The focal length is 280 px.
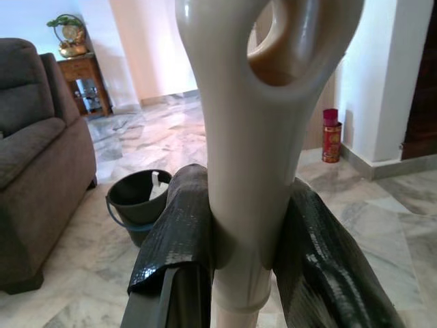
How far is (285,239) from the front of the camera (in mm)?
69

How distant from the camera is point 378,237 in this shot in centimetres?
103.8

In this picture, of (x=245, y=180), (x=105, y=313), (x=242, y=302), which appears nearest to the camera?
(x=245, y=180)

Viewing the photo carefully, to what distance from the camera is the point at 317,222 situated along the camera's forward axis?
0.208 ft

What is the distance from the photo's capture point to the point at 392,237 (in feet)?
3.382

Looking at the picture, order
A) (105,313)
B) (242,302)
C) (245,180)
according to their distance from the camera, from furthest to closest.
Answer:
(105,313), (242,302), (245,180)

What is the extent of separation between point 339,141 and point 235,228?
155.3cm

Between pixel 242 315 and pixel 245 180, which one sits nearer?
pixel 245 180

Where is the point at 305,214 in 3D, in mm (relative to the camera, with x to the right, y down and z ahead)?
(21, 12, 66)

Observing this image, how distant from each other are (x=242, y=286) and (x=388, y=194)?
1.383 meters

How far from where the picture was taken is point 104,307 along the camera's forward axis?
3.134ft

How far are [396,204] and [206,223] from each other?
1.359 m

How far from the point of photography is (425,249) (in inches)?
38.42

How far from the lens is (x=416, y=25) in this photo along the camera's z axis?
1.002 metres

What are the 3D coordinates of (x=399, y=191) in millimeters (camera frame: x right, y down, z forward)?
(821, 128, 1240)

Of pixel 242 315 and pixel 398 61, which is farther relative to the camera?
pixel 398 61

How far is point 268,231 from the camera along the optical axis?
2.76 inches

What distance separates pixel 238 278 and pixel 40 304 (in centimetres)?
121.4

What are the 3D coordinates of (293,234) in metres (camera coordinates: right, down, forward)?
(0.018, 0.017, 0.065)

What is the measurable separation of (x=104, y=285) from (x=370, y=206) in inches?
44.35

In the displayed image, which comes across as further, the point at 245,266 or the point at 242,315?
the point at 242,315

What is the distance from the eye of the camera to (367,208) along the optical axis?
3.868 ft
